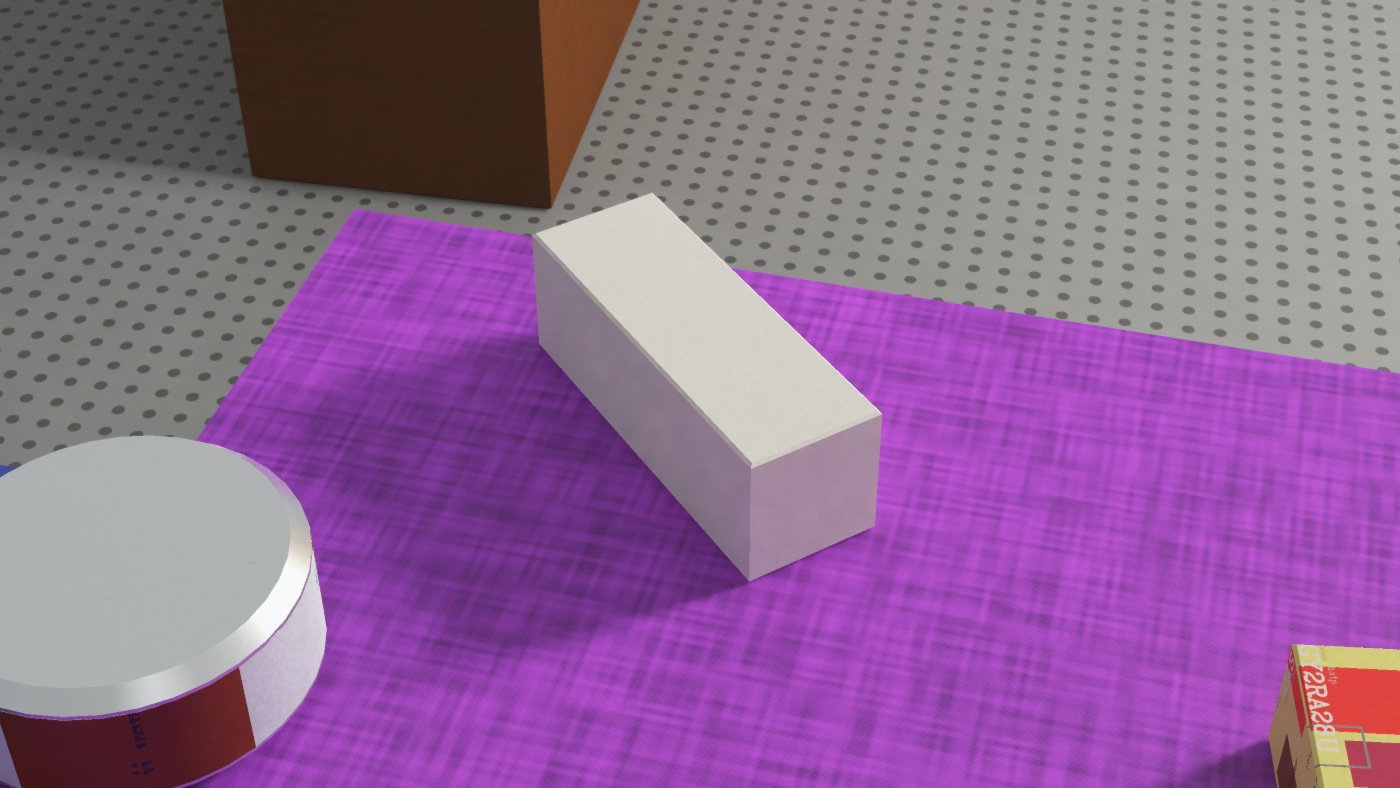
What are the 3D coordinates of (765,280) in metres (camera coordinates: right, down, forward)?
(0.018, -0.031, 0.583)

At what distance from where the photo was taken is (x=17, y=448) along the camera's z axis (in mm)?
1531

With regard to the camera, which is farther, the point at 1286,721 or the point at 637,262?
the point at 637,262

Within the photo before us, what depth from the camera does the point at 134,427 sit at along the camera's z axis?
60.95 inches

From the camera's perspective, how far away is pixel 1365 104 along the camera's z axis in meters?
1.876

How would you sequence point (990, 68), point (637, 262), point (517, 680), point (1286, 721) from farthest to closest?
point (990, 68), point (637, 262), point (517, 680), point (1286, 721)

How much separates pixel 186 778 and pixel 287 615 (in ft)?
0.131

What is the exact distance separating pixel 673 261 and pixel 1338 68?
1538mm

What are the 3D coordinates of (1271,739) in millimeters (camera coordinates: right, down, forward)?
(123, 74, 452)

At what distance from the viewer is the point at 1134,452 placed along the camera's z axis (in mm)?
527

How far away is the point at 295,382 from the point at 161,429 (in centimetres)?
103.8

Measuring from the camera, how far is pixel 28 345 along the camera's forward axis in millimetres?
1623

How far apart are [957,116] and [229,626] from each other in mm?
1495

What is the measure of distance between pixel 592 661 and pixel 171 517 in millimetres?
98

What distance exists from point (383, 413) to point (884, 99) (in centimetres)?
139.5

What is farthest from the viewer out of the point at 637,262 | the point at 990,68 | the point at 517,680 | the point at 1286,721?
the point at 990,68

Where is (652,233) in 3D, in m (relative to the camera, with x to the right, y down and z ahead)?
(-0.012, -0.041, 0.537)

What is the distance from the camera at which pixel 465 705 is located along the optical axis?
46.4cm

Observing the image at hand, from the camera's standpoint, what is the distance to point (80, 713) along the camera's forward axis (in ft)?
1.384

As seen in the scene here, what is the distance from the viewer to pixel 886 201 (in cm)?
176.5

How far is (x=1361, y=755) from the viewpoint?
41.3 cm

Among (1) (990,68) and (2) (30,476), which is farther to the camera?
(1) (990,68)
